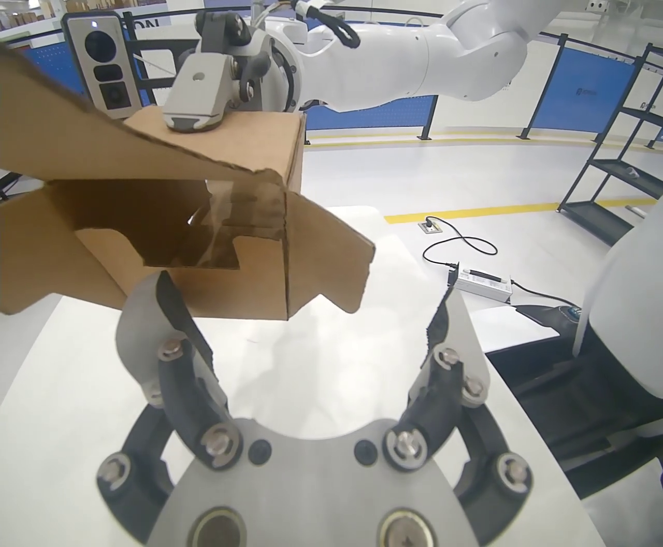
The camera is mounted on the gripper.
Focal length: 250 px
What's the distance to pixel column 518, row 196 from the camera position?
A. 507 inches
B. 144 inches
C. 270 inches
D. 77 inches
D. 77 inches
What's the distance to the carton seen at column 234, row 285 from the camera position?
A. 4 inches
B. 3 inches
A. 4 inches
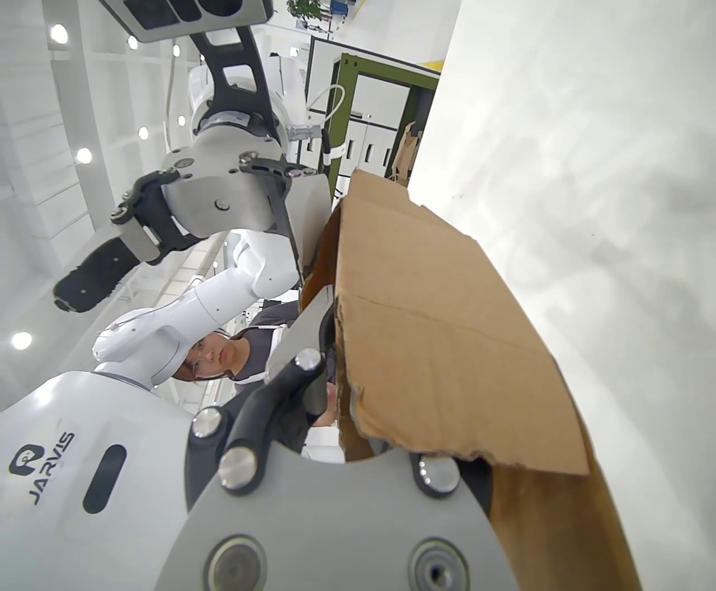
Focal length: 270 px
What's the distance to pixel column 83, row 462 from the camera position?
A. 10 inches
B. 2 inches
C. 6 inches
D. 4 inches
A. 10 inches
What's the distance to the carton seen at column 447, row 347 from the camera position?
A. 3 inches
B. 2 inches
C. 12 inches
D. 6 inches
A. 3 inches
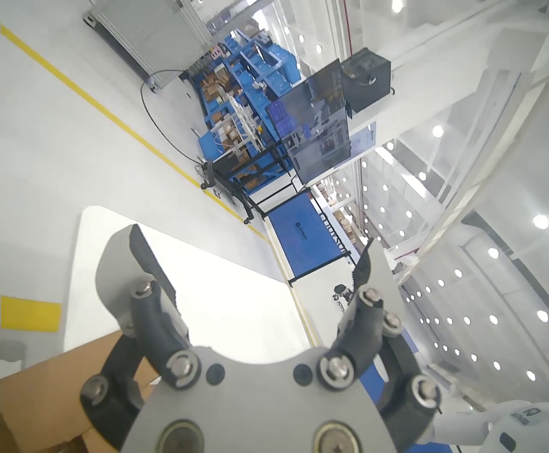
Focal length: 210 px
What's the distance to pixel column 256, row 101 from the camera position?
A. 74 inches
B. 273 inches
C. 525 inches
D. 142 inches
D. 142 inches
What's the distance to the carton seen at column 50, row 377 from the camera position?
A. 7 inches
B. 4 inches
A. 7 inches
